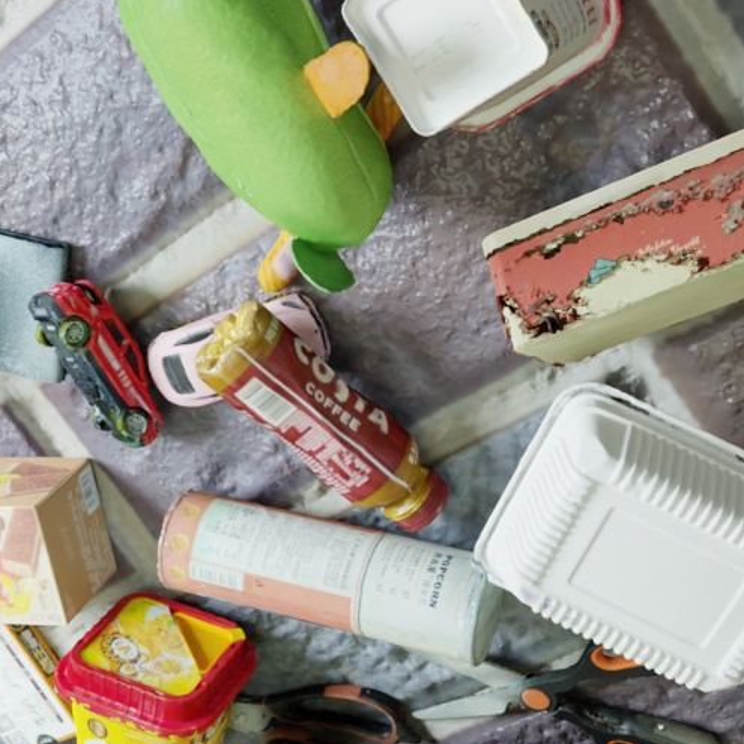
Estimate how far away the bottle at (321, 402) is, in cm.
83.2
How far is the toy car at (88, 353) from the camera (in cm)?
88.6
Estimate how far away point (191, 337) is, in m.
0.845
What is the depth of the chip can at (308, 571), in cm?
88.1
